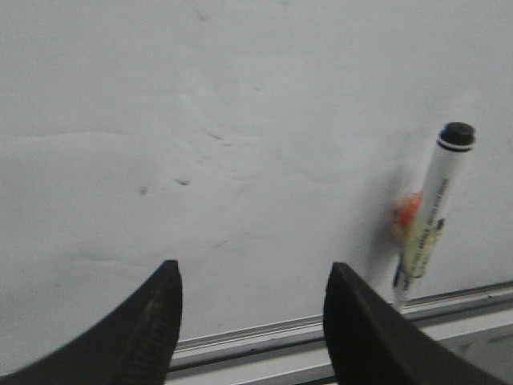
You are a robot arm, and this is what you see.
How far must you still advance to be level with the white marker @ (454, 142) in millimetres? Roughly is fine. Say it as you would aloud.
Seventy-one millimetres

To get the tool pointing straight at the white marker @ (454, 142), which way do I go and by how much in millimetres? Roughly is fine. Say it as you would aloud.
Eighty-eight millimetres to the right; twenty-four millimetres up

